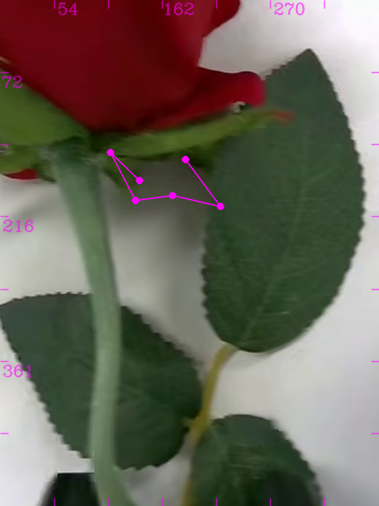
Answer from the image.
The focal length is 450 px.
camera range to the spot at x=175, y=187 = 116 millimeters
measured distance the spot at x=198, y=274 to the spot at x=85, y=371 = 36 millimeters
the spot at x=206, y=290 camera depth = 105 millimeters
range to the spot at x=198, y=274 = 114 millimeters
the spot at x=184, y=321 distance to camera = 114 millimeters
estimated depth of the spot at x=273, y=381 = 111 millimeters
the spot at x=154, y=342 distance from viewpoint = 111 millimeters
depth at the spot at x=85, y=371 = 100 millimeters
